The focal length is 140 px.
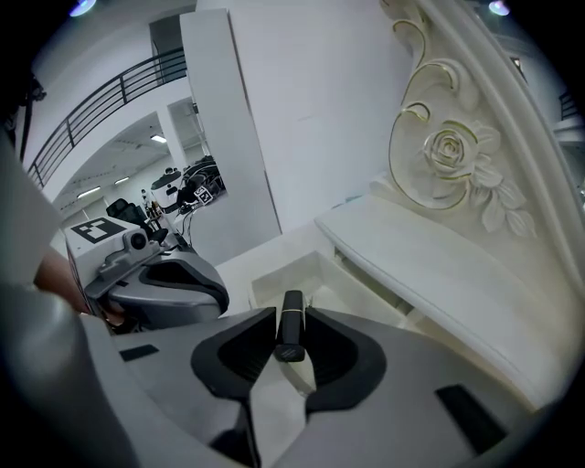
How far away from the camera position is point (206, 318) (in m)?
0.081

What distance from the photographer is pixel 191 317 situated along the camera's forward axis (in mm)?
75

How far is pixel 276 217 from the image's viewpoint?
940 mm

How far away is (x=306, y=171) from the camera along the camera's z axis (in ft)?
1.391

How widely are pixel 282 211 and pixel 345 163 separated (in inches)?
21.93

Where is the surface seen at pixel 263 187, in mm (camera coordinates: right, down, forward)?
(-175, -314, 802)

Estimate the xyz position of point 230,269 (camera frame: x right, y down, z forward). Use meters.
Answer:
(-0.133, 0.064, 0.282)

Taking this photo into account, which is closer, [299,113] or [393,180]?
[393,180]

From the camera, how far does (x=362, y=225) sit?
16.3 centimetres

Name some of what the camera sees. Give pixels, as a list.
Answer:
- black cosmetic tube (291, 330)

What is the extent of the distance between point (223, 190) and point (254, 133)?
0.391m

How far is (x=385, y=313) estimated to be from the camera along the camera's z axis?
11.7 centimetres

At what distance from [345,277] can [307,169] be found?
374mm

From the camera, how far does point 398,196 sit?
17.2 cm

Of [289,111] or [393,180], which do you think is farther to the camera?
[289,111]

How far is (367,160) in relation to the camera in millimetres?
227

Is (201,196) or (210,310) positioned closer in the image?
(210,310)

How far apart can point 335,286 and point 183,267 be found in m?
0.180
